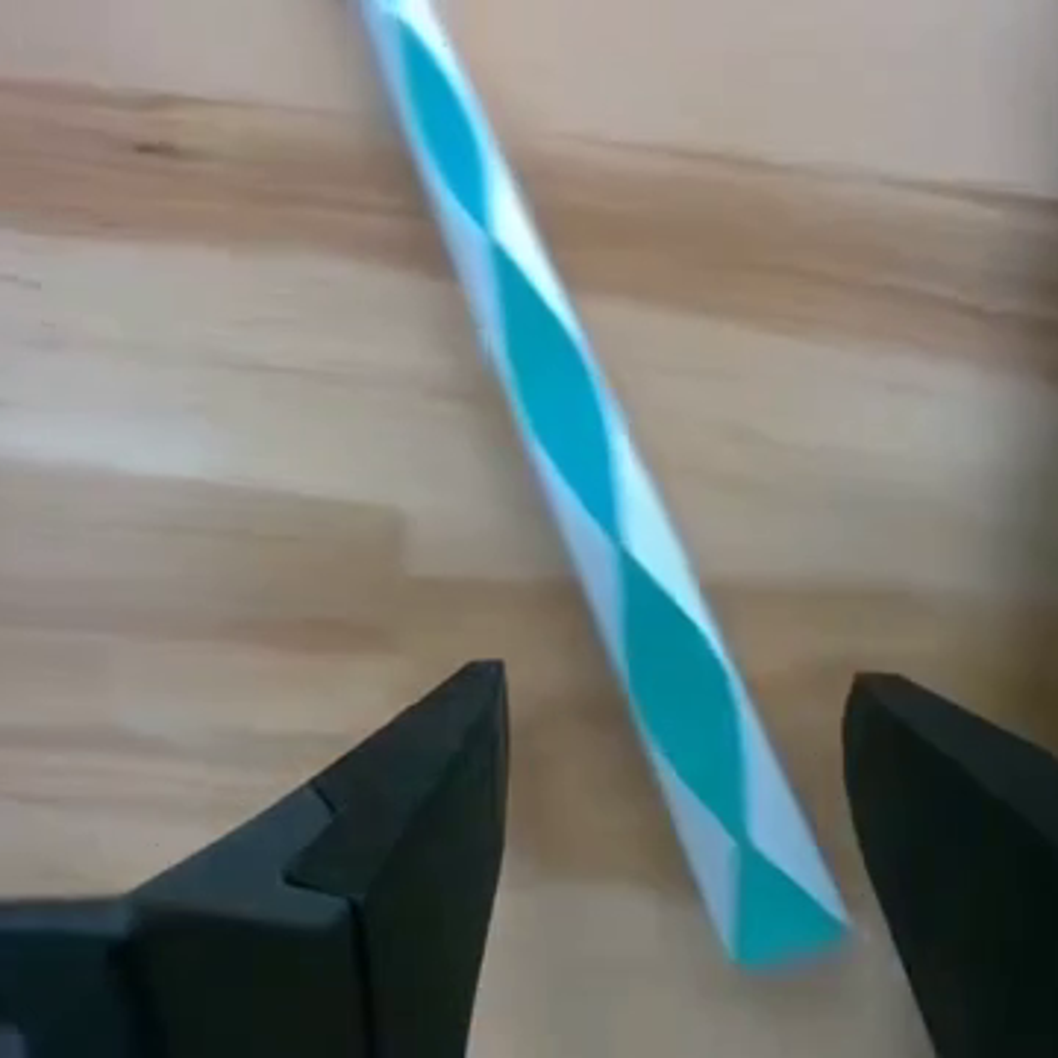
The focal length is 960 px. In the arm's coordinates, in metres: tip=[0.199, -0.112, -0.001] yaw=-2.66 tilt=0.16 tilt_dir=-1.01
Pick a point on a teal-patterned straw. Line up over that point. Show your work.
Teal-patterned straw: at (753, 856)
Spot straight below the gripper: (678, 703)
Gap right in the picture ~ 0.009 m
Gap up in the picture ~ -0.018 m
Picture right, in the arm's axes = (cos(yaw), sin(yaw)) = (cos(-2.66), sin(-2.66)) = (-0.886, -0.463)
Picture up, in the arm's axes = (-sin(yaw), cos(yaw)) = (0.463, -0.886)
Move = gap right * picture right + gap up * picture up = 0.009 * (-0.886, -0.463) + (-0.018) * (0.463, -0.886) = (-0.016, 0.012) m
New position = tip + move = (0.199, -0.112) + (-0.016, 0.012) = (0.183, -0.100) m
Distance to move = sqrt((-0.016)**2 + 0.012**2) = 0.02000 m
Lined up already (within 0.02 m)? 0.02000 >= 0.02, so no
